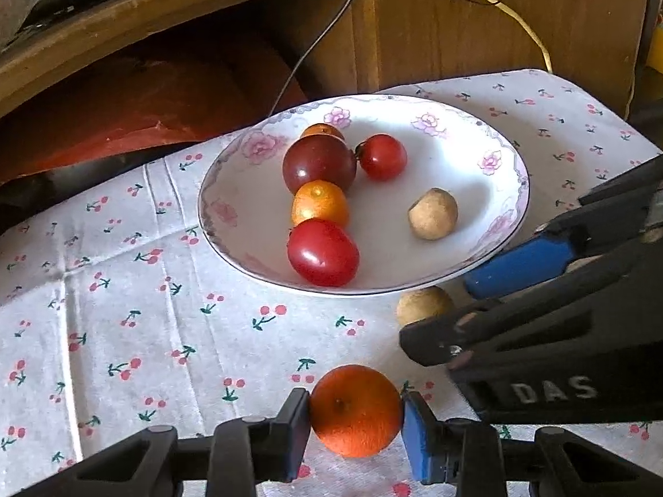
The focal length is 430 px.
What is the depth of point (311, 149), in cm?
22.2
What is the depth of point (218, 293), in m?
0.219
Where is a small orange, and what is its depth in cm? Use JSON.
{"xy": [357, 410], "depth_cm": 14.3}
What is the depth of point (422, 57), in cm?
31.9
